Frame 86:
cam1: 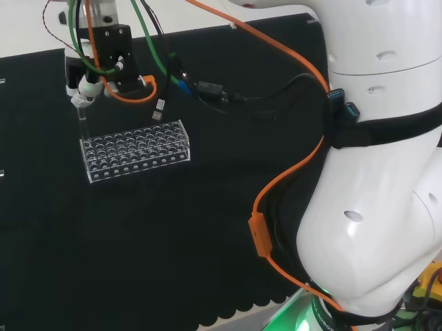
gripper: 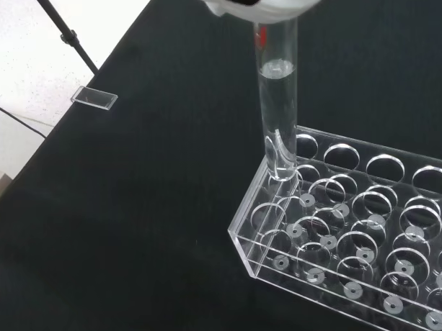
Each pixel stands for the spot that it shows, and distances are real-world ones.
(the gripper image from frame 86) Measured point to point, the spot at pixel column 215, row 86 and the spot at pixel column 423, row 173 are 18.9cm apart.
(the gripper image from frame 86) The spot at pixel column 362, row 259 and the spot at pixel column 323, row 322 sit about 4.7cm from each other.
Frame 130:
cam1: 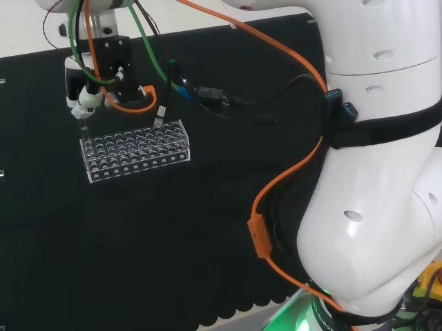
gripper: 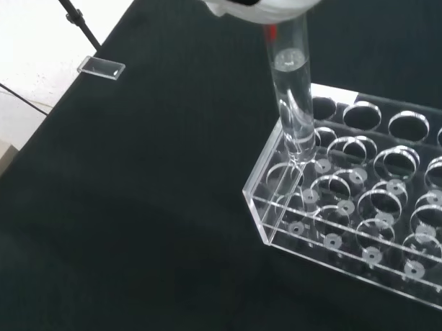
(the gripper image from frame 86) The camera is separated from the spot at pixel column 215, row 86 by 40.0cm.
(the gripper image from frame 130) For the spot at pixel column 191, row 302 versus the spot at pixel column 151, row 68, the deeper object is the spot at pixel column 151, row 68.
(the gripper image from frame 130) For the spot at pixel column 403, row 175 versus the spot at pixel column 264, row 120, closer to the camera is the spot at pixel column 403, row 175.
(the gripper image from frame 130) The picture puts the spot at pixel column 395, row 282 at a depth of 25.7cm.
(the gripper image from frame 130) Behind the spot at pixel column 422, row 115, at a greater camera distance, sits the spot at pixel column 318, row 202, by 5.1cm.
